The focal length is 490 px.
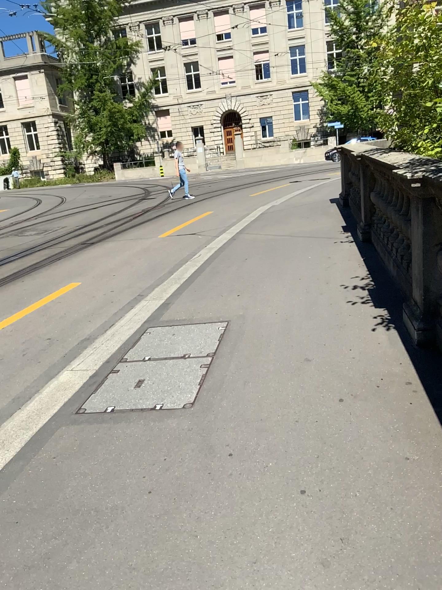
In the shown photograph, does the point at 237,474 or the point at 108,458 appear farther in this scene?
the point at 108,458

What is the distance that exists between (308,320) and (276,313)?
1.04ft

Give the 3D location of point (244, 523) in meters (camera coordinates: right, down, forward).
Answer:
(0.08, 0.86, 1.84)

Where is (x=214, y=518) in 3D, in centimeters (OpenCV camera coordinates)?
(-3, 86, 189)

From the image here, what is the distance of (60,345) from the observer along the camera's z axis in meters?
4.18

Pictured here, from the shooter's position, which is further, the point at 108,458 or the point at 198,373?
the point at 198,373

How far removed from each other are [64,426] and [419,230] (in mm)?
2416

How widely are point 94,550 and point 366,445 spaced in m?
1.20

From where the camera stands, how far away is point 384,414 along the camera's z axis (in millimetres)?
2398

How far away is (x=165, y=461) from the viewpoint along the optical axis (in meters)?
2.29

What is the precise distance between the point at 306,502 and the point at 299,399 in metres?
0.80

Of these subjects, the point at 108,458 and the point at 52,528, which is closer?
the point at 52,528

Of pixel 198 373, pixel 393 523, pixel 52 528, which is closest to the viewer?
pixel 393 523

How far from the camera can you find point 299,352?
10.5ft

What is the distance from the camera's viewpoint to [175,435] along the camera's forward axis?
249 centimetres

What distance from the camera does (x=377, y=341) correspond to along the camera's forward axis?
3.22 metres

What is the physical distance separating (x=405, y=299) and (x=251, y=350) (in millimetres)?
1298

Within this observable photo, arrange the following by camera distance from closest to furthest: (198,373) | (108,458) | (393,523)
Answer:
(393,523), (108,458), (198,373)

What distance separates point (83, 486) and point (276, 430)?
3.03 feet

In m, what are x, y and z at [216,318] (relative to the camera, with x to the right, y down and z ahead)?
(-0.05, 0.20, 4.07)

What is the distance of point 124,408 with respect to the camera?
9.41 feet

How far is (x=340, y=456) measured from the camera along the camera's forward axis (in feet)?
7.02

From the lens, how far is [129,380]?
127 inches
